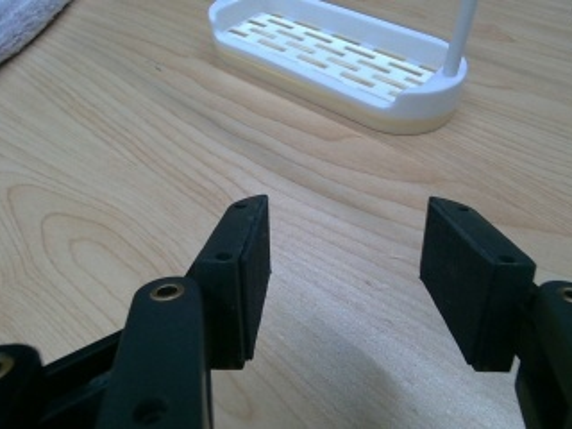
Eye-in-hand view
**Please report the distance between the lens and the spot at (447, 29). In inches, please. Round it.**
11 inches.

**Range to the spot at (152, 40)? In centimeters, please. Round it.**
28 centimeters.

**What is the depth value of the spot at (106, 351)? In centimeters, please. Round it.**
7 centimeters.

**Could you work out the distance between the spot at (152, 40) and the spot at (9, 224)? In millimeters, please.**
166 millimeters.

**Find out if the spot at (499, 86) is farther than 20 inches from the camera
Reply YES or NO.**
NO.

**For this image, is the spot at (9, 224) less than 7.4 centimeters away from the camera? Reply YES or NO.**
NO.

